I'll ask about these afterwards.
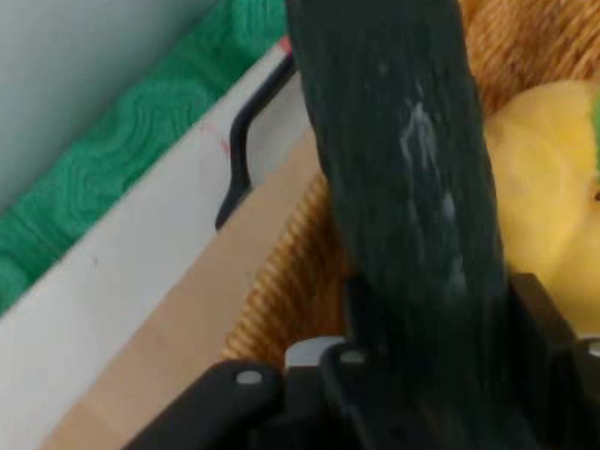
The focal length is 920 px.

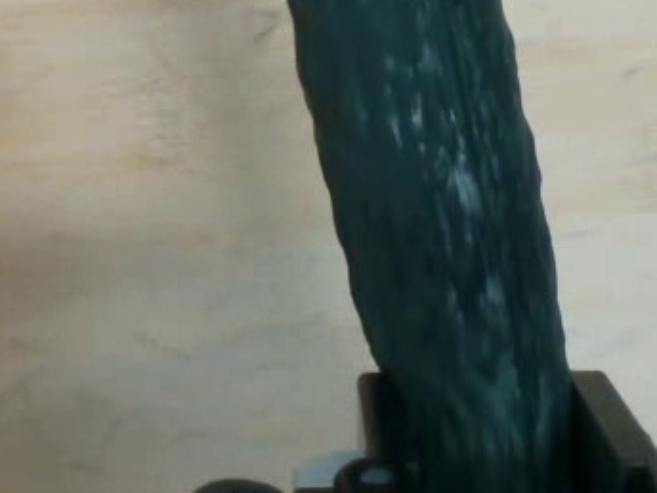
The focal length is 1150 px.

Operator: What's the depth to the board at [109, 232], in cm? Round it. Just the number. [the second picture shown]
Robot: 32
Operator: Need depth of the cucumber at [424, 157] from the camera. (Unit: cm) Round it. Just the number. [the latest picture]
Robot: 17
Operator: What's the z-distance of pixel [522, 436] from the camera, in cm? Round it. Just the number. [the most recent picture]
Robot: 17
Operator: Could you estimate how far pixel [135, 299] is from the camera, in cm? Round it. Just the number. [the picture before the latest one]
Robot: 31
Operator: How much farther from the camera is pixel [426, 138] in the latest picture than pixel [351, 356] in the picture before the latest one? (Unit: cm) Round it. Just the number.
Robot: 3
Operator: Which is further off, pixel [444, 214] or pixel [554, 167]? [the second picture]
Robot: pixel [554, 167]
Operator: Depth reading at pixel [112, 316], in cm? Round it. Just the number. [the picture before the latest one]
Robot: 31
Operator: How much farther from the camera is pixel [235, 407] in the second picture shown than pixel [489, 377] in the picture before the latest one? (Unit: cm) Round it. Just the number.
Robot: 13
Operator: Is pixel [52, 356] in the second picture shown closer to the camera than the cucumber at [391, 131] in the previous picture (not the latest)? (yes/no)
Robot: no
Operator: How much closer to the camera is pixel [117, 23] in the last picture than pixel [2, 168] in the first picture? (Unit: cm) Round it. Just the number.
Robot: 19
